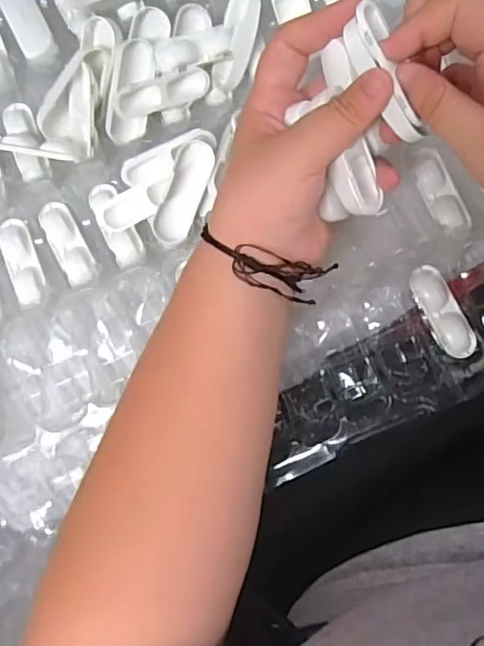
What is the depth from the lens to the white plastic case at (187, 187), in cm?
35.7
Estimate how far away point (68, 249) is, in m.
0.360
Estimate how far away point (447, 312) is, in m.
0.349
